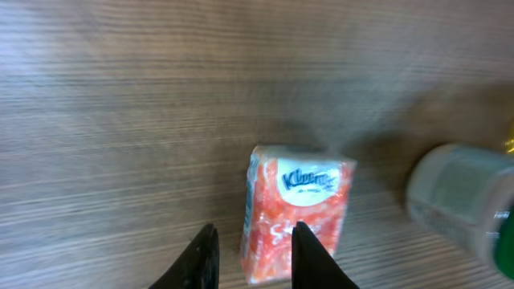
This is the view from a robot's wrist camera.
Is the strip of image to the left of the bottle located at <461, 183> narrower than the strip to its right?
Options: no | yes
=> no
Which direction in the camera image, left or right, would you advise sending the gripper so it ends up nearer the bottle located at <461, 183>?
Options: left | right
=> right
